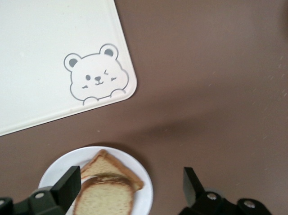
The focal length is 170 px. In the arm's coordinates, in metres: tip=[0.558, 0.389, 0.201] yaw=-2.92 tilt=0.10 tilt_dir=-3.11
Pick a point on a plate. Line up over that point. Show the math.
Plate: at (146, 188)
Spot straight below the gripper: (129, 123)
Gap right in the image: about 0.032 m
Gap up in the image: about -0.133 m
Image right, in the arm's axes = (cos(yaw), sin(yaw)) = (cos(-2.92), sin(-2.92)) = (-0.976, -0.220)
Image up, in the arm's axes = (-sin(yaw), cos(yaw)) = (0.220, -0.976)
Move = gap right * image right + gap up * image up = 0.032 * (-0.976, -0.220) + (-0.133) * (0.220, -0.976) = (-0.060, 0.123) m
Goal = tip + move = (0.558, 0.389) + (-0.060, 0.123) = (0.498, 0.512) m
Length of the move = sqrt((-0.060)^2 + 0.123^2) = 0.137 m
Lined up before moving (within 0.02 m)? 0.137 >= 0.02, so no
